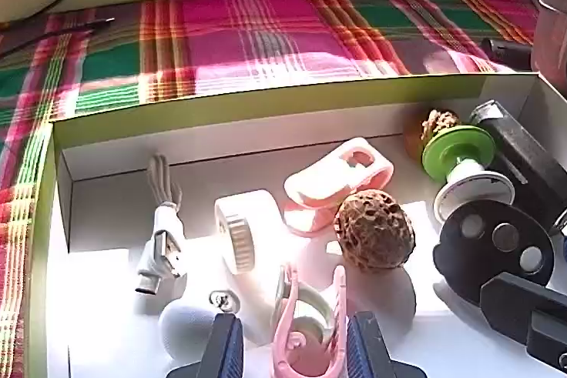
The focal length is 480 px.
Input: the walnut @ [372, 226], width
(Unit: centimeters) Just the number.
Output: 2.6
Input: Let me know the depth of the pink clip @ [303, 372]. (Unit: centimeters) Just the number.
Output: 13.9
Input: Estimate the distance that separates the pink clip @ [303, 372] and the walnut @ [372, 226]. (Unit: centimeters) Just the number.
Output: 5.4
